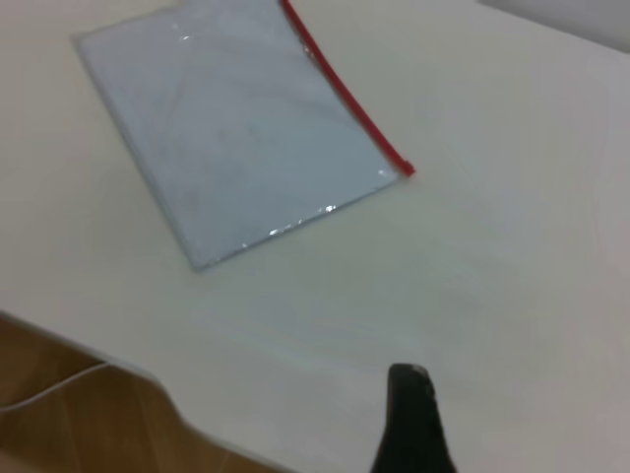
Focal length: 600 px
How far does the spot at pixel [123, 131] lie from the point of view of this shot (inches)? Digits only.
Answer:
23.5
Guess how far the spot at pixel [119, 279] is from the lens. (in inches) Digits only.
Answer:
20.3
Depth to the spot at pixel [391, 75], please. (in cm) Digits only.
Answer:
67.2
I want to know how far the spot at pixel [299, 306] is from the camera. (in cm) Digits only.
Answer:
51.9
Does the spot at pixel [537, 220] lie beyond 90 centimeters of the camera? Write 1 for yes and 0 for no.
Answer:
0
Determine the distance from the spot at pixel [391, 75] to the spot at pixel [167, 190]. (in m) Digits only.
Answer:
0.284
